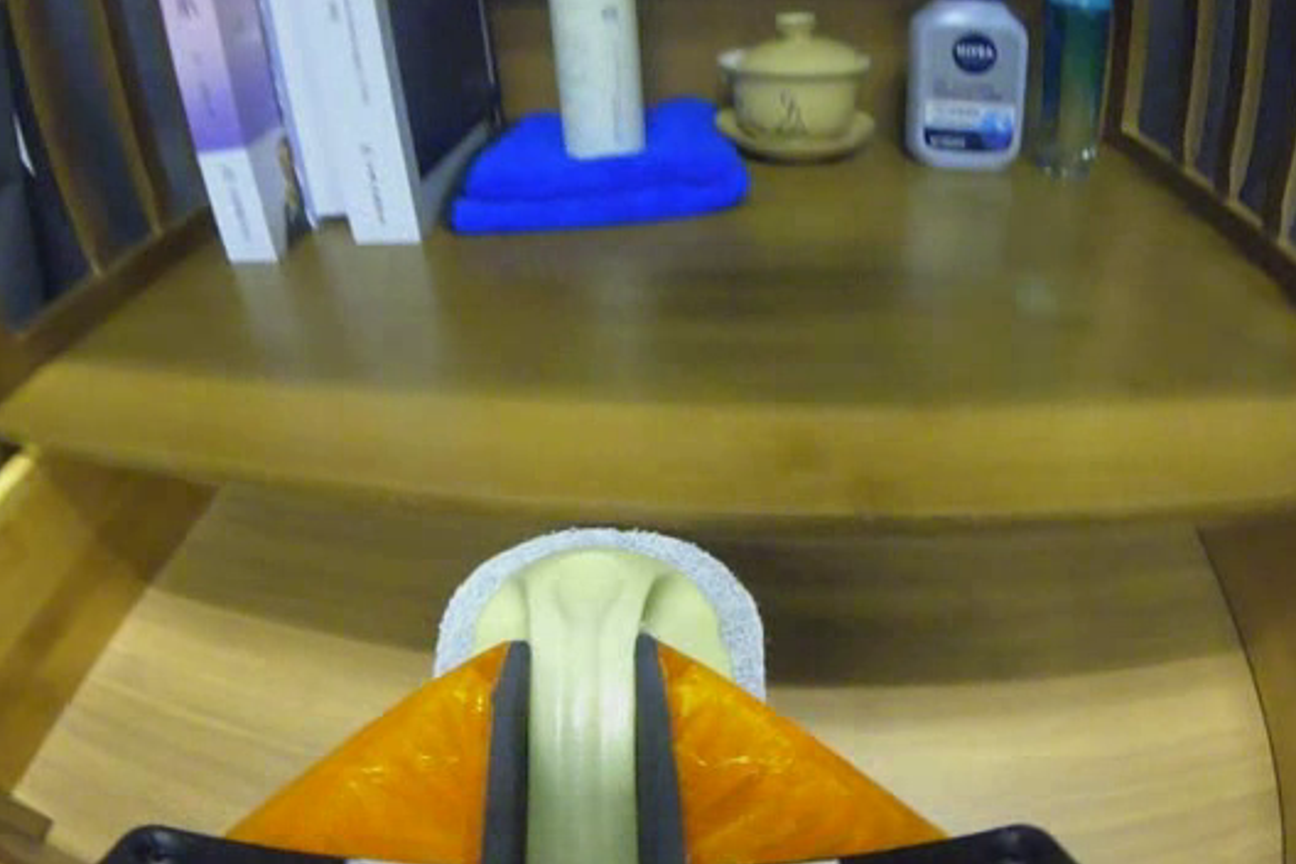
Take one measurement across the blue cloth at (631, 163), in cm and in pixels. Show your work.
True size ≈ 12.5 cm
Endpoints: (465, 181), (736, 152)
Apparent size = √((736 − 465)² + (181 − 152)²) = 273 px
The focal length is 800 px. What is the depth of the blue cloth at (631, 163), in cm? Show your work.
Depth = focal length × true size / apparent size = 800 × 12.5 / 273 = 36.6 cm
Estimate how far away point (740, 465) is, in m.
0.210
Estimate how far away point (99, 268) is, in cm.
32.8
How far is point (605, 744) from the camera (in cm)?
11.4
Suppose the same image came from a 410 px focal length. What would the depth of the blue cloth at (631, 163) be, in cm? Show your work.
Depth = focal length × true size / apparent size = 410 × 12.5 / 273 = 18.8 cm
